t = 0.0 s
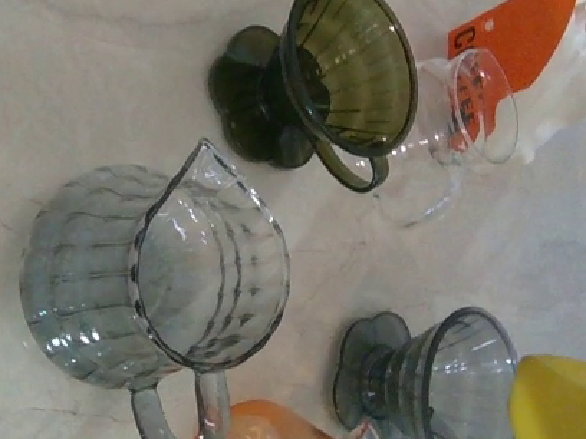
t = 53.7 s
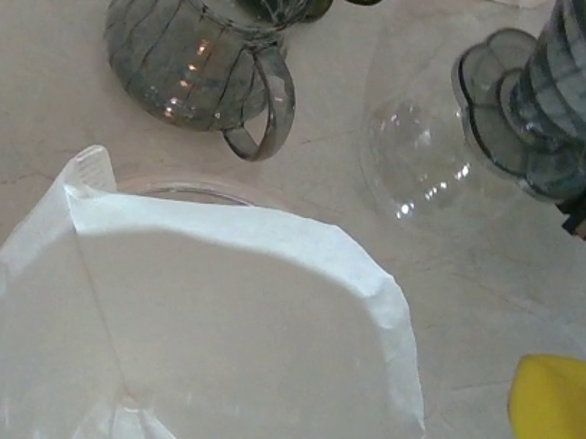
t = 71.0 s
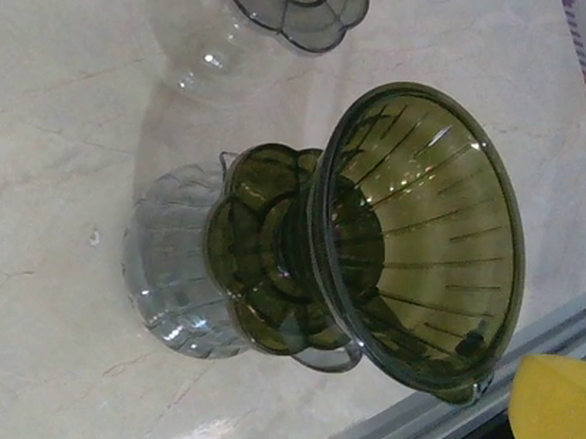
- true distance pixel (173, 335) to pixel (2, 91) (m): 0.155
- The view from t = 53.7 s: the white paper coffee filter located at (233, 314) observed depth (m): 0.156
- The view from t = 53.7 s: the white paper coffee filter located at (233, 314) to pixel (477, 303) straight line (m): 0.270
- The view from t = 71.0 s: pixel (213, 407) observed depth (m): 0.331
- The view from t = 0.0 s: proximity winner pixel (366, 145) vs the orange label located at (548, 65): pixel (366, 145)
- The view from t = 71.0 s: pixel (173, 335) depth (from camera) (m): 0.290
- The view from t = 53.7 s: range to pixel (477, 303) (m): 0.388
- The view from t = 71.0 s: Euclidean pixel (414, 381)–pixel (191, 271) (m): 0.119
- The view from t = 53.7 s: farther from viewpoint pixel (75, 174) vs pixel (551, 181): pixel (551, 181)
